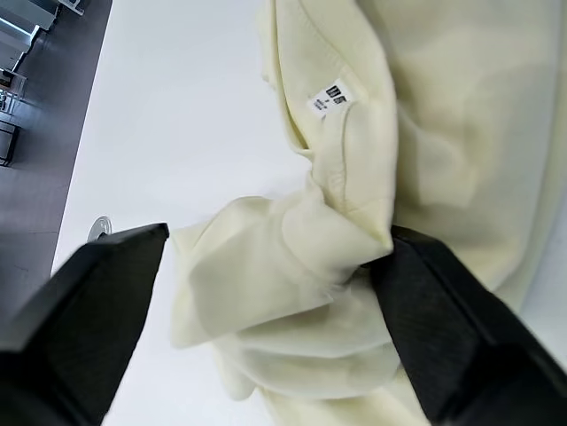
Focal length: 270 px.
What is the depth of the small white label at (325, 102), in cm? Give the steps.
Actual size ≈ 1.5 cm
Opposite edges: (314, 111), (346, 88)
Size in pixels = √((346 - 314)² + (111 - 88)²) = 39 px
Distance = focal length · actual size / size in pixels = 270 · 1.5 / 39 = 10.4 cm
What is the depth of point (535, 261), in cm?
8.7
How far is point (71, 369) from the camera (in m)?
0.052
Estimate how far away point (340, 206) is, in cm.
8.1
